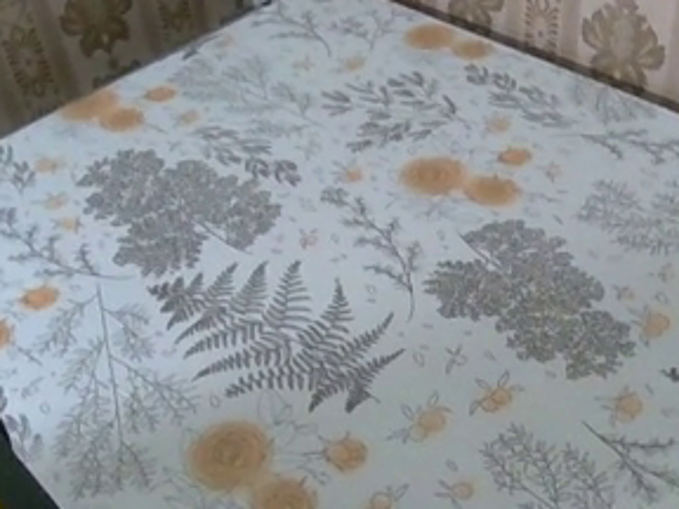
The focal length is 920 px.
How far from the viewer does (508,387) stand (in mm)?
454

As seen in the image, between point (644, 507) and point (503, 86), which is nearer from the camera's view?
point (644, 507)

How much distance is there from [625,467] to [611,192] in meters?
0.21

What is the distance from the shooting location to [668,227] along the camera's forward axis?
532mm

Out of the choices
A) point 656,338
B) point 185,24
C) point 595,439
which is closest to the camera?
point 595,439

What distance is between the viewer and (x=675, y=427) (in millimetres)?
424

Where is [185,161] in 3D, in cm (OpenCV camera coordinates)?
(-10.5, -6.3, 63.8)

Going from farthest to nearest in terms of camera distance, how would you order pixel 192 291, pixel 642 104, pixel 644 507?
1. pixel 642 104
2. pixel 192 291
3. pixel 644 507

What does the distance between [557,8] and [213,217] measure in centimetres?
29.8

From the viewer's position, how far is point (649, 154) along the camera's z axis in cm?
58.5

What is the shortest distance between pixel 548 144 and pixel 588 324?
16.5 cm

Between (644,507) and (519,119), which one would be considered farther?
(519,119)

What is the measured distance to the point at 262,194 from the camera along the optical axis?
60.0cm

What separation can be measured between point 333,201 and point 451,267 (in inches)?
3.88

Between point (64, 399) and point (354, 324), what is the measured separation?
0.16 meters

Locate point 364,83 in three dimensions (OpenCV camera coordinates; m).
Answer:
(0.019, -0.125, 0.689)

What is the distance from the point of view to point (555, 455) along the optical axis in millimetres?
420

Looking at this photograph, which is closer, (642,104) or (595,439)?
(595,439)

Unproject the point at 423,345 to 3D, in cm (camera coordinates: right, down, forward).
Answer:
(4.4, 4.8, 48.3)

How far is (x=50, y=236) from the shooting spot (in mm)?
589

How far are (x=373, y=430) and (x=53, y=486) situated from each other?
0.16 meters

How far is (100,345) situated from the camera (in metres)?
0.51

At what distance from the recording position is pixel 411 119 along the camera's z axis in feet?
2.12
